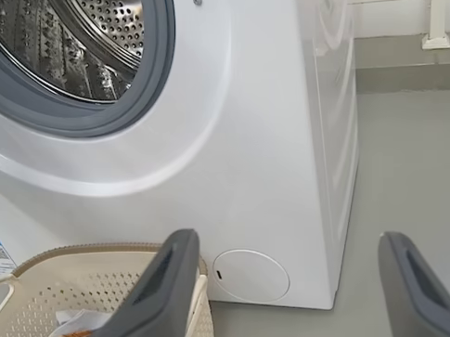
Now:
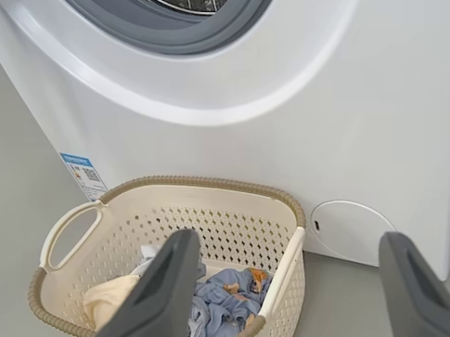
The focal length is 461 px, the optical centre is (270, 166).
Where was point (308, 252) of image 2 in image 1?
[213, 299]
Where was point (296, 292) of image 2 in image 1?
[205, 335]
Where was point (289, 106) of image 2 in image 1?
[185, 172]
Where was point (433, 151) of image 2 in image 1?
[301, 199]
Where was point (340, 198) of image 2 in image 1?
[235, 247]
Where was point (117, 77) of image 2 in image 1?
[26, 159]
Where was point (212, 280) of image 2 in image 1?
out of view
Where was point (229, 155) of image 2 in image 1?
[136, 221]
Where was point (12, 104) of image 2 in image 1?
out of view
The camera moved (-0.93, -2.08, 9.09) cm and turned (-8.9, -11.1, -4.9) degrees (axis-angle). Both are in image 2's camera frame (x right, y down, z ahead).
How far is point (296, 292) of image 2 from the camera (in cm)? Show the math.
Match in image 1: (205, 335)
Lens distortion: small
Without the rotation = (205, 335) rotated by (8.9, 11.1, 4.9) degrees = (285, 254)
Shift in y = 254 - 292 = -38 px
Pixels from centre = 254 - 166 = 88 px
Depth = (focal length * move down - pixels from centre * move ahead) / shift = (461 * (-2.08) - 88 * 9.09) / (-38) = (-958.88 - 799.92) / (-38) = -1758.8 / (-38) = 46.3 cm
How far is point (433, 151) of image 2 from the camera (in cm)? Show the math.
Match in image 1: (301, 199)
Lens distortion: small
Without the rotation = (301, 199) rotated by (8.9, 11.1, 4.9) degrees = (393, 134)
Shift in x = 393 - 433 = -40 px
Pixels from centre = 393 - 270 = 123 px
Depth = (focal length * move right - pixels from centre * move ahead) / shift = (461 * (-0.93) - 123 * 9.09) / (-40) = (-428.73 - 1118.07) / (-40) = -1546.8 / (-40) = 38.7 cm
